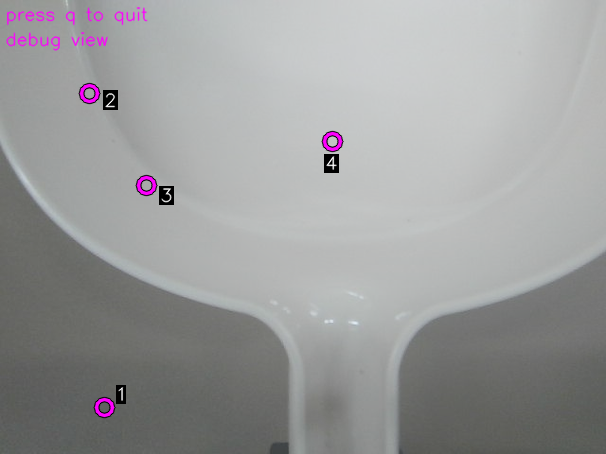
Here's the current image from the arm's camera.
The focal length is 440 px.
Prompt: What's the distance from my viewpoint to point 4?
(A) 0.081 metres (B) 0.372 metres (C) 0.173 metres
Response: C

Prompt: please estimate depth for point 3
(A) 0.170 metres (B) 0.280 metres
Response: A

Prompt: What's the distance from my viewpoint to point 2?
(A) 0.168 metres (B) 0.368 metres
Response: A

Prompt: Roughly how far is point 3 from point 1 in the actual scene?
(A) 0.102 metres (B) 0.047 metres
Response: A

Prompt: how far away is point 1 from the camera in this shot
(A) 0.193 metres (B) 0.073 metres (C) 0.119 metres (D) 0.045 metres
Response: A

